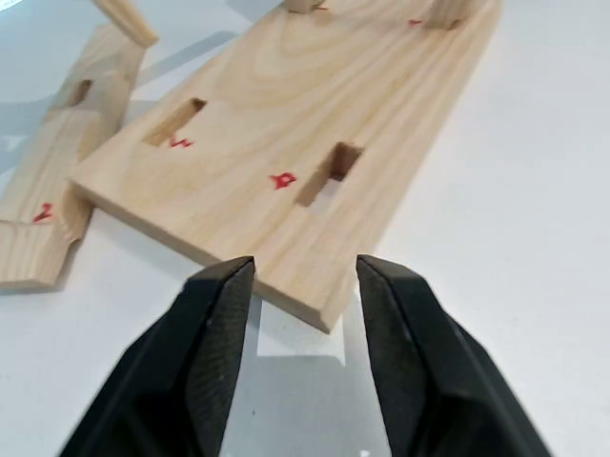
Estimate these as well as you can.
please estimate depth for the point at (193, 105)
6.3 inches
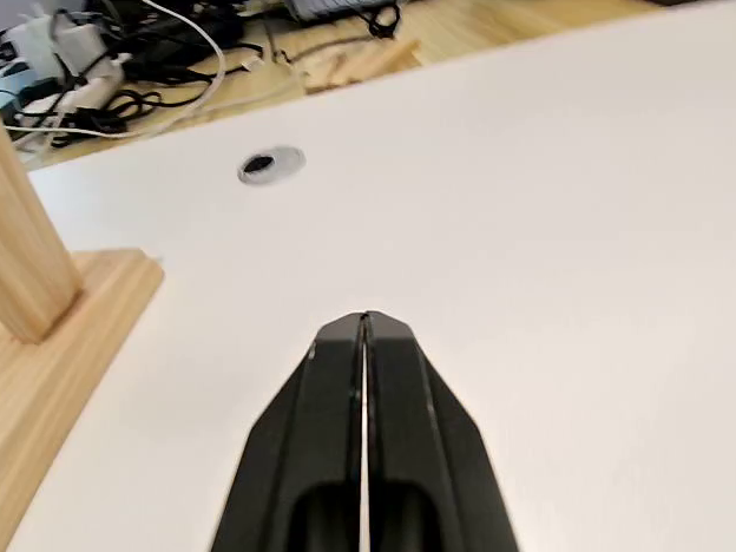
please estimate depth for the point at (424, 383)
2.7 inches
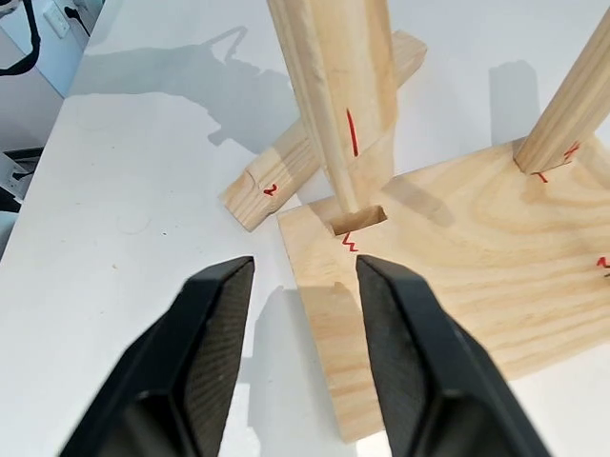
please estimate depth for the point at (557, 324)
5.9 inches
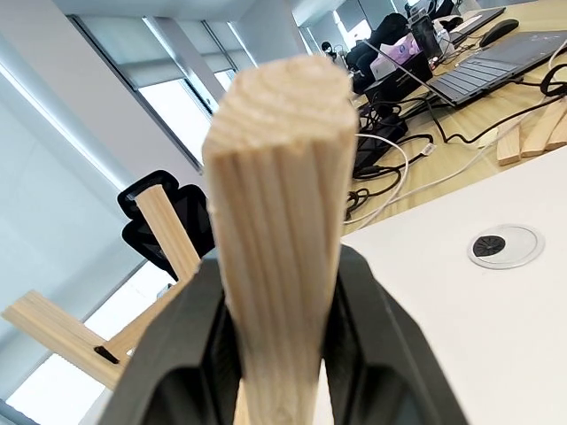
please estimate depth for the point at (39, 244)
54.5 inches
